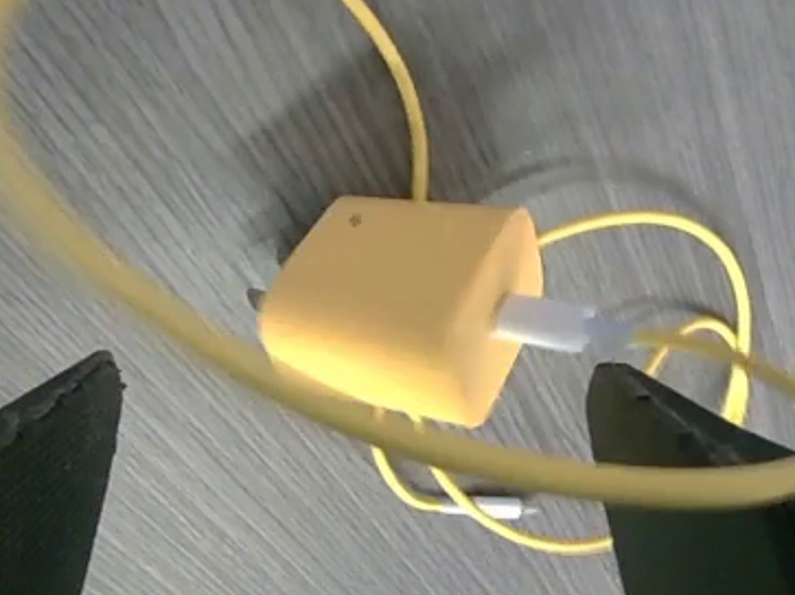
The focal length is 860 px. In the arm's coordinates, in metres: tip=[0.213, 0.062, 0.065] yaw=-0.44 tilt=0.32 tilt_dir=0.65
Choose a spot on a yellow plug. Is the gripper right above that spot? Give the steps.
Yellow plug: at (382, 307)
Where the gripper would land: (357, 356)
Gap right in the image: about 0.005 m
Gap up in the image: about 0.008 m
Image right, in the arm's axes = (cos(yaw), sin(yaw)) = (cos(-0.44), sin(-0.44)) = (0.905, -0.426)
Image up, in the arm's axes = (-sin(yaw), cos(yaw)) = (0.426, 0.905)
Move = gap right * image right + gap up * image up = 0.005 * (0.905, -0.426) + 0.008 * (0.426, 0.905) = (0.008, 0.005) m
New position = tip + move = (0.213, 0.062) + (0.008, 0.005) = (0.221, 0.067) m
Distance to move = sqrt(0.008^2 + 0.005^2) = 0.009 m
Lined up (within 0.02 m)? 0.009 < 0.02, so yes
